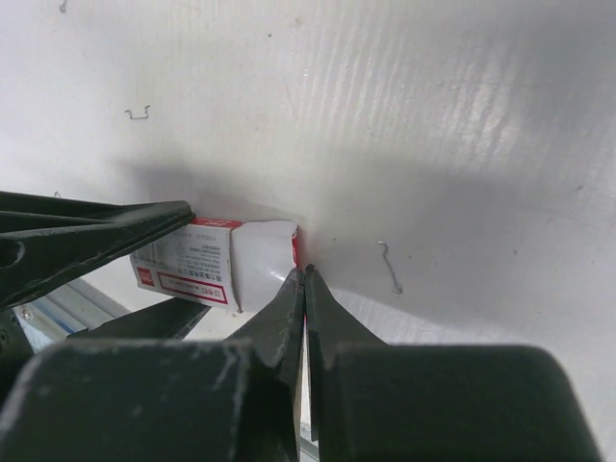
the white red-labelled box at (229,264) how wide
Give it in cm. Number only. 4.0
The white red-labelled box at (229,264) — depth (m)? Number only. 0.160
